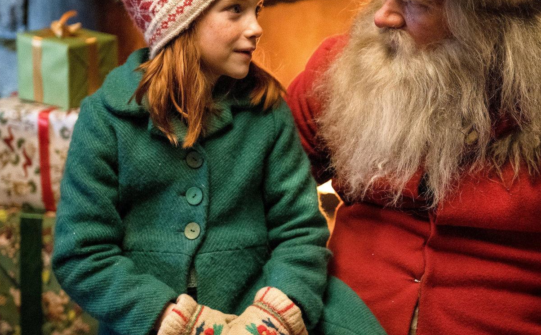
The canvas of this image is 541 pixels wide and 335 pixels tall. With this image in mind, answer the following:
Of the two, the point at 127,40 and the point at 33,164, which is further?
the point at 127,40

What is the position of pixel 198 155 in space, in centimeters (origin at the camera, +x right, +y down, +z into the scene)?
(-13, -2, 138)

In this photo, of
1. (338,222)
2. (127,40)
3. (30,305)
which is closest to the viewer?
(338,222)

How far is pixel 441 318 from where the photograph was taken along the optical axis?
1405mm

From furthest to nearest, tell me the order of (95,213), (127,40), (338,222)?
(127,40)
(338,222)
(95,213)

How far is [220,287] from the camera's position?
1.38 m

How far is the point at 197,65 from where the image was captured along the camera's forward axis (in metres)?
1.36

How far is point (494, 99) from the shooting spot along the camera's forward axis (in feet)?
4.64

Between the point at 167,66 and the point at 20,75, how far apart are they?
0.77 metres

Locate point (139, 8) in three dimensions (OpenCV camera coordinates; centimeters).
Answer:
(-24, -29, 138)

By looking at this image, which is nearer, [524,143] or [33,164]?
[524,143]

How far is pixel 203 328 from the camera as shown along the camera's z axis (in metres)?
1.29

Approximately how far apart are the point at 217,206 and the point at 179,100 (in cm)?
21

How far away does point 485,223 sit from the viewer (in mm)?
1373

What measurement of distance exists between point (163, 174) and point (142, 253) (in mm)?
148

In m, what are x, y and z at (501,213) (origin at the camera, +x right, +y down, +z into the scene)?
(0.43, 0.08, 1.35)

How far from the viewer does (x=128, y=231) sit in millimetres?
1393

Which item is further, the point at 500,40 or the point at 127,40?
the point at 127,40

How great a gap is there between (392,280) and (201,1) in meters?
0.65

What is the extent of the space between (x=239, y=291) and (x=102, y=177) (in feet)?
1.07

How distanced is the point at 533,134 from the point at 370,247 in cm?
41

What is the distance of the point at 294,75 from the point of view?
229 cm

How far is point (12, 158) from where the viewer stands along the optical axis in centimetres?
189
